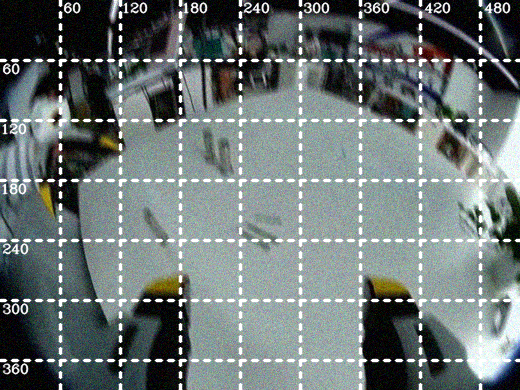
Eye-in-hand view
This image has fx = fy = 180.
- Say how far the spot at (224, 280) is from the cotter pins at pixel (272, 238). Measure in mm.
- Around 88 millimeters, point to point.
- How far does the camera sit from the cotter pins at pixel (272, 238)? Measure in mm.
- Somewhere near 252 millimeters.
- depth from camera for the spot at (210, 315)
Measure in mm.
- The spot at (210, 315) sits about 175 millimeters away.
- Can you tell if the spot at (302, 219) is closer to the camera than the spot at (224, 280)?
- no
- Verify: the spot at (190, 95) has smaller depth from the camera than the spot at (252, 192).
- no
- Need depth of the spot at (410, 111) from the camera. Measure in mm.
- Around 2879 millimeters.
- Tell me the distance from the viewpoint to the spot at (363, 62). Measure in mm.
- The camera is 3223 millimeters from the spot at (363, 62).
